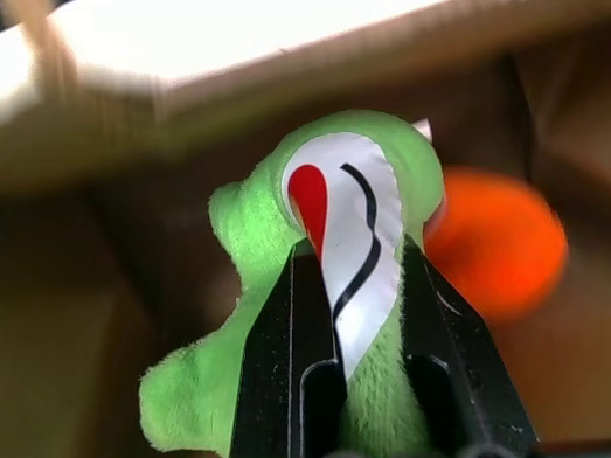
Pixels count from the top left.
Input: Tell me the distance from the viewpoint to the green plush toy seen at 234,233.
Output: 4.6 in.
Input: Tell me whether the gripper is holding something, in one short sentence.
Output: Yes, the gripper is holding something.
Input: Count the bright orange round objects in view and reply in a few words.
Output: One orange object
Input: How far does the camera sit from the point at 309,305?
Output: 2.7 in.
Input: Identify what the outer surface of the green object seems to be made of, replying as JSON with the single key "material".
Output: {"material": "fuzzy plush fabric"}
